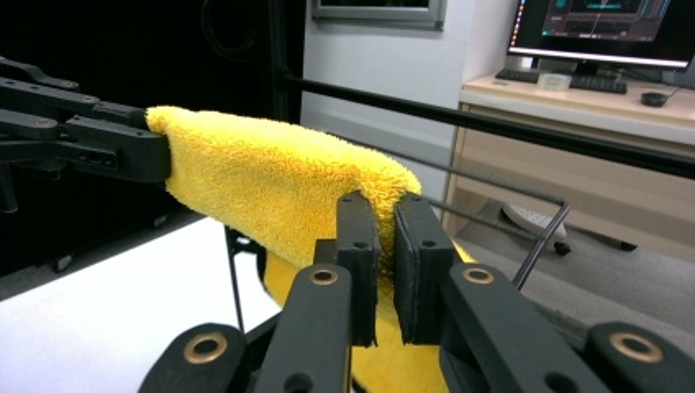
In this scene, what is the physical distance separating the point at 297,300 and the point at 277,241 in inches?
3.36

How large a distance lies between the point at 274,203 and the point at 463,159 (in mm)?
1420

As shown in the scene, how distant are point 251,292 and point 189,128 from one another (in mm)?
391

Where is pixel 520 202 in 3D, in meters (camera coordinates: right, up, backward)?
(0.661, -0.024, -1.354)

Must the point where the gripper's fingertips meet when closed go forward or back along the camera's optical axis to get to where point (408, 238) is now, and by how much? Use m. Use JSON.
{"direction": "back", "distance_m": 0.033}

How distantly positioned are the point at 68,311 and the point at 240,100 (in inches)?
51.83

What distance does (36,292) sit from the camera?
0.492 m

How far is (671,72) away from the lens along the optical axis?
126.6 centimetres

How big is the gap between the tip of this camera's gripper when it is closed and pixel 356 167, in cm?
1.6

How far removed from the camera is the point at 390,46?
4.645 feet

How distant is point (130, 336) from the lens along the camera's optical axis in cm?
43.1

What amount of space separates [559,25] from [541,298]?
107.8cm

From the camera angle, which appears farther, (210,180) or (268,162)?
(210,180)

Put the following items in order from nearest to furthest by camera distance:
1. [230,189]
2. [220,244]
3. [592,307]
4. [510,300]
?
[510,300] < [230,189] < [220,244] < [592,307]

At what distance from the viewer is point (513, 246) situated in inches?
66.29

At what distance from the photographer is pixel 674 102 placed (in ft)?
3.629

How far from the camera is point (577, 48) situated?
4.543 ft

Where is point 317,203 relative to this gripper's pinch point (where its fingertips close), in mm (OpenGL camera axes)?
(-19, 4, -11)

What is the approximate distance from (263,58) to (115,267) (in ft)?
3.751

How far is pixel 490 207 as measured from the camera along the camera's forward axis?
1990 mm

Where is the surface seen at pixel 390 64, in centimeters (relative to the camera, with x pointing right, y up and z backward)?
(17.9, 53.4, -144.3)

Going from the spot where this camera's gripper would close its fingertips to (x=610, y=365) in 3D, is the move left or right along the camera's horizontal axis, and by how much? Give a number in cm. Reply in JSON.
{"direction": "right", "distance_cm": 2.9}

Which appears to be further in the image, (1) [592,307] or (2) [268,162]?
(1) [592,307]

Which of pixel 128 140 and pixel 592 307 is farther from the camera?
pixel 592 307

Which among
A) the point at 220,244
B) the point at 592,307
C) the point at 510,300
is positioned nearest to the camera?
the point at 510,300

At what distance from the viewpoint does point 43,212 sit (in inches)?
52.32

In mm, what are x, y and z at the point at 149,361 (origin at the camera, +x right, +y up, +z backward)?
(-224, -188, -402)
